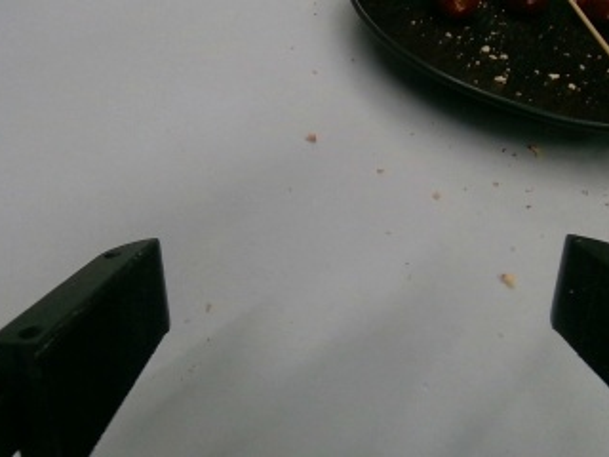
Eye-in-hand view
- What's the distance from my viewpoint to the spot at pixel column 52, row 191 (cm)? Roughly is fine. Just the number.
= 15
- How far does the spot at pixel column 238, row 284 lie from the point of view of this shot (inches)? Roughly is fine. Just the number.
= 5
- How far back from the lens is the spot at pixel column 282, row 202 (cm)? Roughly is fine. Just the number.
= 15
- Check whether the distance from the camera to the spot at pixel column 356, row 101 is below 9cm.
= No.
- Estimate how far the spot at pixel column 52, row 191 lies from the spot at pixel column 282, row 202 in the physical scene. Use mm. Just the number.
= 84
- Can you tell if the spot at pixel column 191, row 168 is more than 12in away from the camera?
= No.
